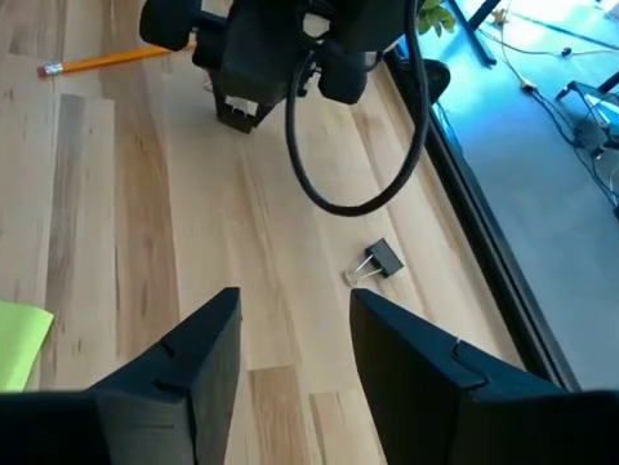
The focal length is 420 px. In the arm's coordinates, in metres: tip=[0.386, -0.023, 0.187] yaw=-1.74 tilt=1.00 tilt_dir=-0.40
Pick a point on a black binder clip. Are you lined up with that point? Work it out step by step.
Black binder clip: at (381, 257)
Spot straight below the gripper: (174, 429)
Offset right in the picture ~ 0.170 m
Offset up in the picture ~ 0.155 m
Picture right, in the arm's axes = (cos(yaw), sin(yaw)) = (cos(-1.74), sin(-1.74)) = (-0.168, -0.986)
Picture up, in the arm's axes = (-sin(yaw), cos(yaw)) = (0.986, -0.168)
Move = offset right * picture right + offset up * picture up = 0.170 * (-0.168, -0.986) + 0.155 * (0.986, -0.168) = (0.124, -0.194) m
Goal = tip + move = (0.386, -0.023) + (0.124, -0.194) = (0.510, -0.217) m
Distance to move = sqrt(0.124**2 + (-0.194)**2) = 0.230 m
Lined up (within 0.02 m)? 0.230 >= 0.02, so no
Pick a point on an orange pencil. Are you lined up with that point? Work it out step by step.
Orange pencil: at (57, 69)
Spot straight below the gripper: (174, 429)
Offset right in the picture ~ -0.142 m
Offset up in the picture ~ 0.284 m
Picture right, in the arm's axes = (cos(yaw), sin(yaw)) = (cos(-1.74), sin(-1.74)) = (-0.168, -0.986)
Picture up, in the arm's axes = (-sin(yaw), cos(yaw)) = (0.986, -0.168)
Move = offset right * picture right + offset up * picture up = -0.142 * (-0.168, -0.986) + 0.284 * (0.986, -0.168) = (0.304, 0.092) m
Goal = tip + move = (0.386, -0.023) + (0.304, 0.092) = (0.690, 0.069) m
Distance to move = sqrt(0.304**2 + 0.092**2) = 0.318 m
Lined up (within 0.02 m)? 0.318 >= 0.02, so no
